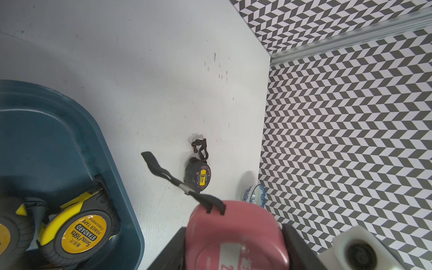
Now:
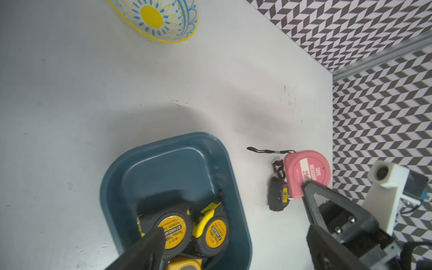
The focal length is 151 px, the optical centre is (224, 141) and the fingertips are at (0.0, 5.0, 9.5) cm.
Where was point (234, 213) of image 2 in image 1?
[120, 205]
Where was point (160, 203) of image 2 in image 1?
out of view
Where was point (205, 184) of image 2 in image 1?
[75, 166]
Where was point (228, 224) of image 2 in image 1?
[112, 218]
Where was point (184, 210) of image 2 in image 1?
[10, 209]
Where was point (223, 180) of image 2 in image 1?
[102, 162]
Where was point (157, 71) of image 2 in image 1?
out of view
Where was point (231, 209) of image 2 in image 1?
[116, 199]
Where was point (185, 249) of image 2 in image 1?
[23, 262]
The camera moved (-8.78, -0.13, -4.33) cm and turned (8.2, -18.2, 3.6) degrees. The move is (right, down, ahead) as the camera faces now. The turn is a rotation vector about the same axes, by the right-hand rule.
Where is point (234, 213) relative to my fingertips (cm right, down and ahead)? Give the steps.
In image 1: (120, 205)
Lens distortion: small
With the camera's turn undone = (120, 205) rotated by (-8.2, 18.2, -3.6) degrees = (179, 225)
Parallax in x = 179 - 234 = -55 px
Pixels from centre = 179 - 224 = -45 px
Depth = (focal length × move right - pixels from centre × move ahead) / parallax = (151 × (-8.78) - (-45) × (-4.33)) / (-55) = (-1325.78 - 194.85) / (-55) = -1520.63 / (-55) = 27.6 cm
Right of the camera ≈ 1.7 cm
Down from the camera ≈ 12.2 cm
Offset = (right, down, depth) - fingertips = (1.7, 12.2, 27.6) - (0.0, 5.0, 9.5) = (1.7, 7.2, 18.1) cm
Between the fingers? no
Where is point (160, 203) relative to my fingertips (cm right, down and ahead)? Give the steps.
In image 1: out of view, so can't triangulate
Depth ≈ 24.7 cm
Right of the camera ≈ -10.7 cm
Down from the camera ≈ 9.5 cm
Offset = (right, down, depth) - fingertips = (-10.7, 9.5, 24.7) - (0.0, 5.0, 9.5) = (-10.7, 4.5, 15.2) cm
Between the fingers? no
